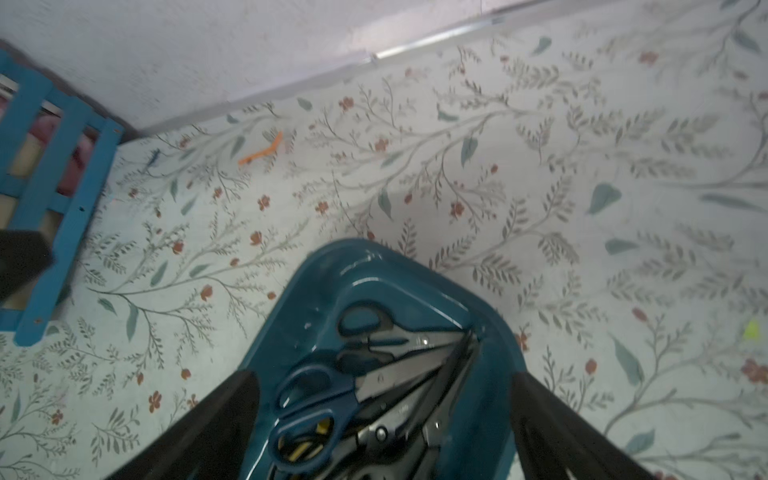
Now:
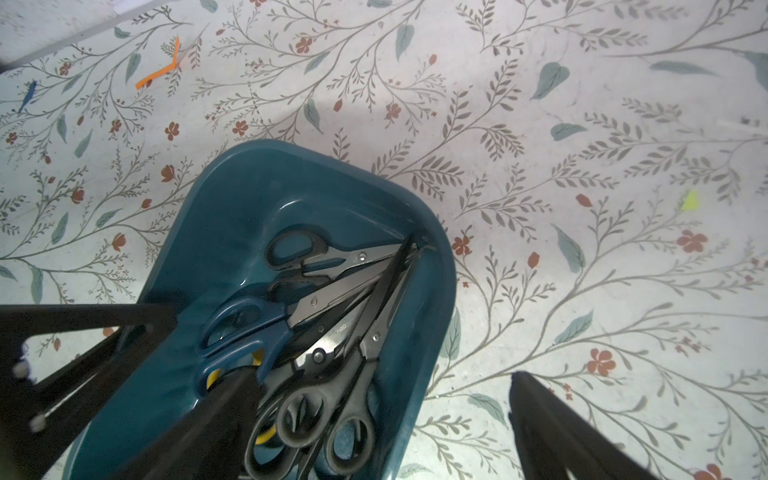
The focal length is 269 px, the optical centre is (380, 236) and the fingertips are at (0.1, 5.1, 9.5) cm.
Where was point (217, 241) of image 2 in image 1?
[299, 310]
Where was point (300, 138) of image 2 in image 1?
[373, 222]
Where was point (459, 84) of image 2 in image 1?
[518, 193]
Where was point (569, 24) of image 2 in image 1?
[619, 152]
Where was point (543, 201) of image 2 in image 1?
[599, 310]
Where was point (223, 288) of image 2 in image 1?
[296, 351]
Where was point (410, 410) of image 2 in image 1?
out of view
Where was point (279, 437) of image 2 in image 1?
out of view
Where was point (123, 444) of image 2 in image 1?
out of view
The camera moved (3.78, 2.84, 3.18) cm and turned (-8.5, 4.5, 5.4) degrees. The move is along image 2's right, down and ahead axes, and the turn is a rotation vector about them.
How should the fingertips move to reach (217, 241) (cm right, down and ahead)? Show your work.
In image 1: (299, 310)
Lens distortion: small
Corrected for the turn = (299, 310) rotated by (8.5, -4.5, -5.4) degrees = (284, 278)
Disparity in x = 284 - 217 = 67 px
Pixels from centre = 284 - 380 = -96 px
Depth = (focal length * move right - pixels from centre * move ahead) / disparity = (269 * 3.78 - (-96) * 3.18) / 67 = (1016.82 - (-305.28)) / 67 = 1322.1 / 67 = 19.7 cm
Right of the camera = (x - centre x) * depth / focal length = (217 - 380) * 19.7 / 269 = -11.9 cm
Down from the camera = (y - centre y) * depth / focal length = (241 - 236) * 19.7 / 269 = 0.4 cm
Offset = (right, down, depth) - fingertips = (-11.9, 0.4, 19.7) - (0.1, 5.1, 9.5) = (-12.0, -4.7, 10.2) cm
Between the fingers? no
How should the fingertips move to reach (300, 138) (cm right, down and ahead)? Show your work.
In image 1: (373, 222)
Lens distortion: small
Corrected for the turn = (373, 222) rotated by (8.5, -4.5, -5.4) degrees = (348, 183)
Disparity in x = 348 - 300 = 48 px
Pixels from centre = 348 - 380 = -32 px
Depth = (focal length * move right - pixels from centre * move ahead) / disparity = (269 * 3.78 - (-32) * 3.18) / 48 = (1016.82 - (-101.76)) / 48 = 1118.58 / 48 = 23.3 cm
Right of the camera ≈ -6.9 cm
Down from the camera ≈ -8.0 cm
Offset = (right, down, depth) - fingertips = (-6.9, -8.0, 23.3) - (0.1, 5.1, 9.5) = (-7.0, -13.1, 13.8) cm
Between the fingers? no
